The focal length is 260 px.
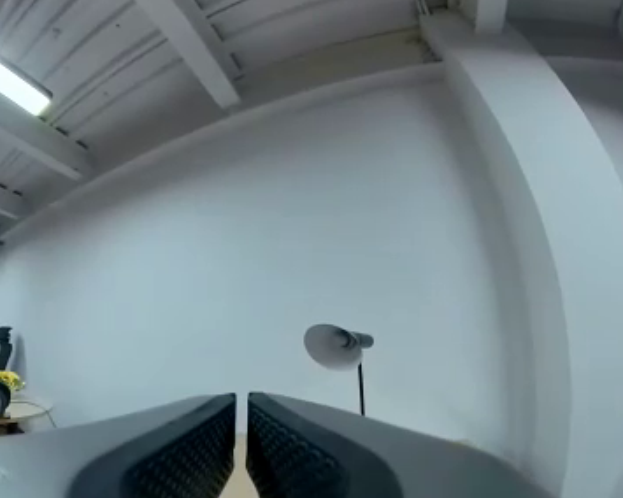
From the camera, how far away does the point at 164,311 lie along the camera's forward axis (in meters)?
1.322

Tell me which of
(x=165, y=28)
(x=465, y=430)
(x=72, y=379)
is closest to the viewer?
(x=465, y=430)

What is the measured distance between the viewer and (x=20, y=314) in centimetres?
169.9

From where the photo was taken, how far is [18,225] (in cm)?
205.7

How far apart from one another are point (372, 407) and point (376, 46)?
199.4 centimetres

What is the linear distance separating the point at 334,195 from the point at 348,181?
0.100 metres

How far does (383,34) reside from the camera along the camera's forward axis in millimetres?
1541

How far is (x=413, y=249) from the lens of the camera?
3.742 ft

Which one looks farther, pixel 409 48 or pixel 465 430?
pixel 409 48

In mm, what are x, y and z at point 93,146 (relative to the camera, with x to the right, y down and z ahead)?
(-1965, -1021, 1871)

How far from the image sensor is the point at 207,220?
144.3 cm

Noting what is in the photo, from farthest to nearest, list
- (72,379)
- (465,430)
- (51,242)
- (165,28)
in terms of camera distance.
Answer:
(51,242)
(72,379)
(165,28)
(465,430)

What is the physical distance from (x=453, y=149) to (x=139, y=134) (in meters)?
2.246

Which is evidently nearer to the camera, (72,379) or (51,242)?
(72,379)

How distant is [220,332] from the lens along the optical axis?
1212 mm

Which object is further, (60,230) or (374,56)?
(60,230)

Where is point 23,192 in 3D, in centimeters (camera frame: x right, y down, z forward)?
(-350.5, -81.6, 207.7)

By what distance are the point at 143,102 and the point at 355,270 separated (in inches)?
77.60

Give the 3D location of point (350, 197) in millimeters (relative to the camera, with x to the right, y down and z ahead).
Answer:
(187, -247, 1284)

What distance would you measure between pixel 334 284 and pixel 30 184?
360.8cm

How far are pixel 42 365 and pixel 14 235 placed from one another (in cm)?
219.3

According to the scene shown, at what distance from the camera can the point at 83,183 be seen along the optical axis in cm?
186.0

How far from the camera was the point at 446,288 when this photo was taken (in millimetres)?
1059
